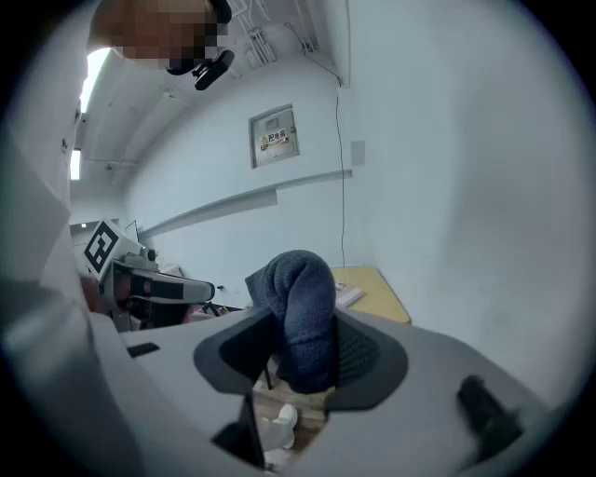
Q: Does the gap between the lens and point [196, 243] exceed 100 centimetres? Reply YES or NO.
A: YES
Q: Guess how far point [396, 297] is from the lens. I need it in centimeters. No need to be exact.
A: 60 centimetres
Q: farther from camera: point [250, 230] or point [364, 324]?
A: point [250, 230]
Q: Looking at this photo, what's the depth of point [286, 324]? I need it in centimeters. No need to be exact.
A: 9 centimetres
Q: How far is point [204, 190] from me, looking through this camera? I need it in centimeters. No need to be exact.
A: 142 centimetres
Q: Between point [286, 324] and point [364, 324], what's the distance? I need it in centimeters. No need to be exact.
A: 5 centimetres
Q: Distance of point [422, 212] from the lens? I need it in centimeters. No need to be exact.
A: 36 centimetres
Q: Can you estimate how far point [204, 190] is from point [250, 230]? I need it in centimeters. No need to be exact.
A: 76 centimetres
